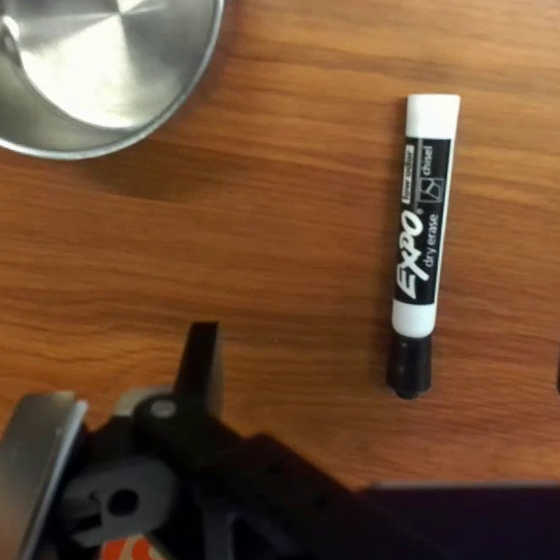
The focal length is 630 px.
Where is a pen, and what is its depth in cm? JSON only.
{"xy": [431, 107], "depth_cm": 22.9}
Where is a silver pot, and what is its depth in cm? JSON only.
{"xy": [57, 47], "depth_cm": 24.3}
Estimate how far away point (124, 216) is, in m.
0.262
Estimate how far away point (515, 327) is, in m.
0.265
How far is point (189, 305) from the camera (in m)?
0.271
